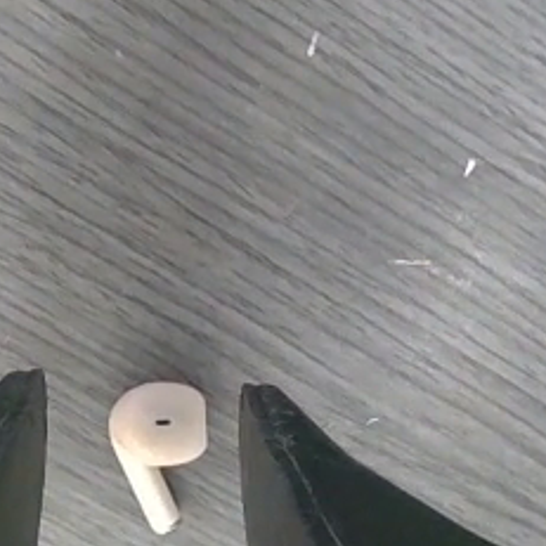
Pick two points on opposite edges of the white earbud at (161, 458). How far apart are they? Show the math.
True size ≈ 1.5 cm
Endpoints: (119, 458), (197, 458)
Size in pixels = 197 - 119 = 78 px
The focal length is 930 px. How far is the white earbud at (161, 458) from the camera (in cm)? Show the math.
Depth = focal length × true size / size in pixels = 930 × 1.5 / 78 = 17.9 cm
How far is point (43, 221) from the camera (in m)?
0.166
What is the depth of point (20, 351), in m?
0.173
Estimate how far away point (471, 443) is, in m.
0.174
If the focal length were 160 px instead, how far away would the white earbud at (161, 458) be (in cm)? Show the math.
Depth = focal length × true size / size in pixels = 160 × 1.5 / 78 = 3.1 cm
